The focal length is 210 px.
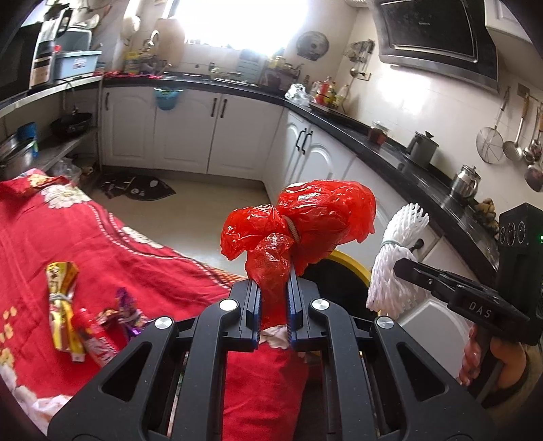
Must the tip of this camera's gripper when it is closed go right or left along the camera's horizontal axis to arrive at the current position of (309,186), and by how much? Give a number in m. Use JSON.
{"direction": "right", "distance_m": 0.025}

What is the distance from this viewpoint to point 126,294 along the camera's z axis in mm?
183

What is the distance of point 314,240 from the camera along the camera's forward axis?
11.7 centimetres

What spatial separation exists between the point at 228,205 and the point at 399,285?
1.310 meters

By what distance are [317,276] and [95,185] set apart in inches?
58.70

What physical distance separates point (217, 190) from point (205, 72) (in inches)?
40.95

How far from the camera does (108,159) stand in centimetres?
114.6

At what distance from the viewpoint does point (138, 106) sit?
0.999 metres

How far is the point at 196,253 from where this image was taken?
100.6 centimetres

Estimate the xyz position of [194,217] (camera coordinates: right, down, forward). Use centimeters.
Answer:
(-46.5, 1.4, 120.4)

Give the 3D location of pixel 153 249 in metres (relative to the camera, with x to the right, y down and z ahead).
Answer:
(-0.182, 0.052, 0.283)

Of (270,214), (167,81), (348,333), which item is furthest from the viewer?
(167,81)

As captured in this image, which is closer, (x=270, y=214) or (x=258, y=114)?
(x=270, y=214)

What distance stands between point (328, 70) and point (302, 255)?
2068 millimetres

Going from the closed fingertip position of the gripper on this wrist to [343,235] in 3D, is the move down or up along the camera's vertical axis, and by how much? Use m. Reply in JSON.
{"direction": "up", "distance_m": 0.023}

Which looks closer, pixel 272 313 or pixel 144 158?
pixel 272 313

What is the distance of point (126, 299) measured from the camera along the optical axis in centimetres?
17.9

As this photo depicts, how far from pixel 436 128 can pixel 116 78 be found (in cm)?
187.2

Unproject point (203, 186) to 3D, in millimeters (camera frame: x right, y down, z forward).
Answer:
(-499, -213, 1474)

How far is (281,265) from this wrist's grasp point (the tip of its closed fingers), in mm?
36

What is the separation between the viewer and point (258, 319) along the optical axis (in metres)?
0.076

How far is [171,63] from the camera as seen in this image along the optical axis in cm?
123.9

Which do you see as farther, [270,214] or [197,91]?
[197,91]

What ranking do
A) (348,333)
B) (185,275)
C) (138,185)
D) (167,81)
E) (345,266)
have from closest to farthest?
(348,333) < (185,275) < (345,266) < (167,81) < (138,185)

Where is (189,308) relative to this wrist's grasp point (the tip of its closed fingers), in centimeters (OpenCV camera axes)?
(-10.2, 8.2, 9.9)

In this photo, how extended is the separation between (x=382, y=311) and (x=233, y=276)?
20.8 cm

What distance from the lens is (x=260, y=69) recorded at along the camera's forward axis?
1.465 metres
